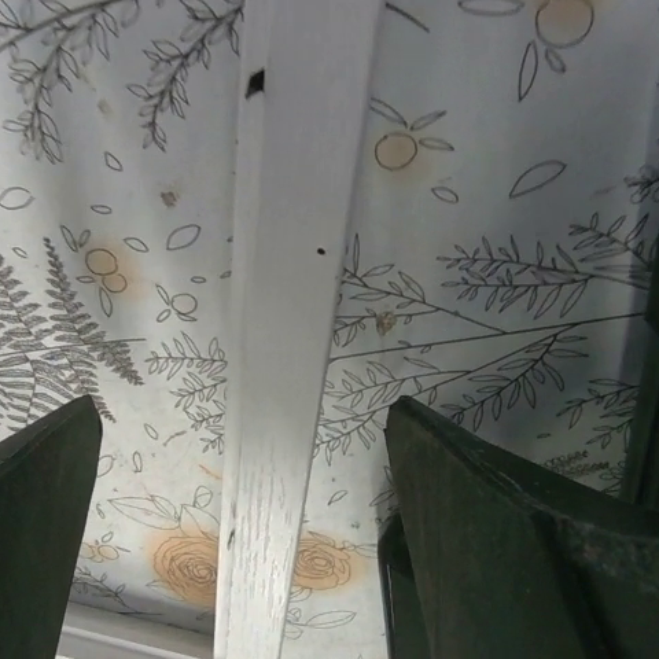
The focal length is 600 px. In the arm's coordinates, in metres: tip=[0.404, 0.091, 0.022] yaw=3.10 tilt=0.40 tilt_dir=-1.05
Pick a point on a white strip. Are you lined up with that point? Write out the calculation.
White strip: pixel (321, 30)
Where the gripper would land: (250, 385)
Error right in the image ~ 0.014 m
Error up in the image ~ 0.085 m
Image right, in the arm's axes = (cos(yaw), sin(yaw)) = (cos(3.10), sin(3.10)) = (-0.999, 0.042)
Image up, in the arm's axes = (-sin(yaw), cos(yaw)) = (-0.042, -0.999)
Move = error right * image right + error up * image up = 0.014 * (-0.999, 0.042) + 0.085 * (-0.042, -0.999) = (-0.018, -0.084) m
Target = tip + move = (0.404, 0.091) + (-0.018, -0.084) = (0.386, 0.007) m
Length of the move = sqrt((-0.018)**2 + (-0.084)**2) = 0.086 m
Lined up (within 0.02 m)? 0.086 >= 0.02, so no
